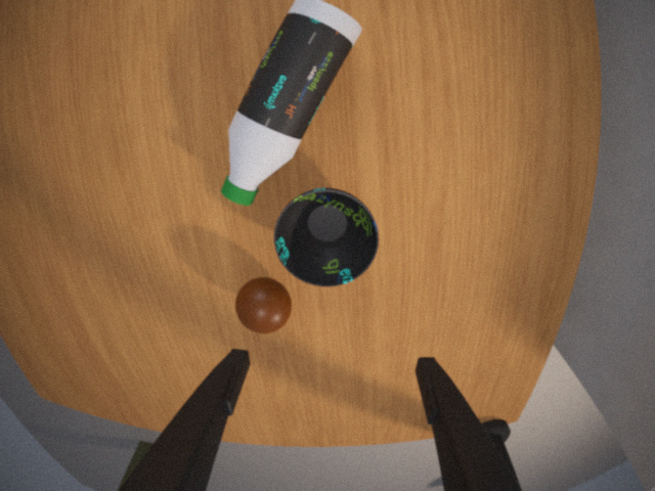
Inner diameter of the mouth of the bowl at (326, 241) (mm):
83 mm
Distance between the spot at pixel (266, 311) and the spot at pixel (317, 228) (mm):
91 mm
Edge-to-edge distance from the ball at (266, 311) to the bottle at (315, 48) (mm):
76 mm
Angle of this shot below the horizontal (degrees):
66°
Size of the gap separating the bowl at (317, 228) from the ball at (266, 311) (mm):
29 mm
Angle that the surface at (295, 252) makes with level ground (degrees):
61°
